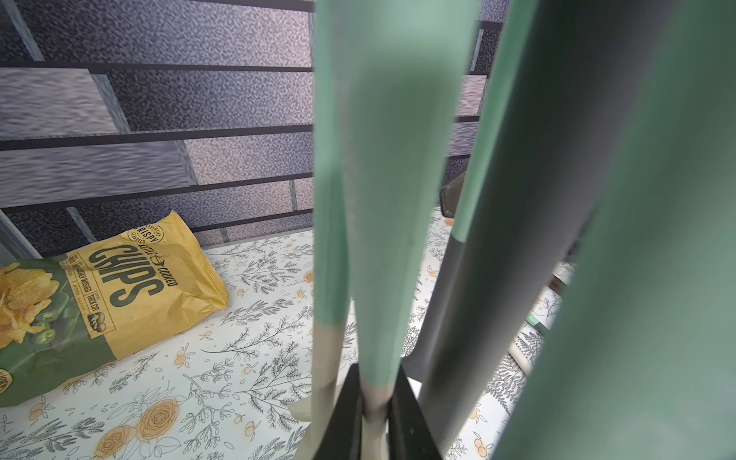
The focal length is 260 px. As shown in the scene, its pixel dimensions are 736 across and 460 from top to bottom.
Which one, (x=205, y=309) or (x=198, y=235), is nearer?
(x=205, y=309)

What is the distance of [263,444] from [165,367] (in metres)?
0.17

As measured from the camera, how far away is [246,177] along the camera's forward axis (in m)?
0.51

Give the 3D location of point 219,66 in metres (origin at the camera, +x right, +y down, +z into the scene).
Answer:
(-0.239, -0.236, 0.403)

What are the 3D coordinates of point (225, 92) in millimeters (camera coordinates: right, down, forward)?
(-240, -209, 422)

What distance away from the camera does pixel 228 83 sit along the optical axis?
16.47 inches

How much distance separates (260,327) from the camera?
0.39m

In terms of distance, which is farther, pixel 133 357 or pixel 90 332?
pixel 133 357

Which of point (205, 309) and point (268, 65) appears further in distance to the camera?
point (268, 65)

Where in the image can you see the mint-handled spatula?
(378, 199)

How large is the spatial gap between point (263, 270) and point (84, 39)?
37.7cm

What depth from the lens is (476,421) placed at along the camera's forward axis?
1.019 feet

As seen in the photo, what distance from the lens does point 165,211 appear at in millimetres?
483

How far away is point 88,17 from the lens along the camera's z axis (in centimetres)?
32.8

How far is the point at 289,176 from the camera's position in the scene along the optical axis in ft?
1.77

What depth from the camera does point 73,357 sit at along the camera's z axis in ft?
0.96

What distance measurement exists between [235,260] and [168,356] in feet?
0.59

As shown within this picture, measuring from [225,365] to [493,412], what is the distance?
1.146ft
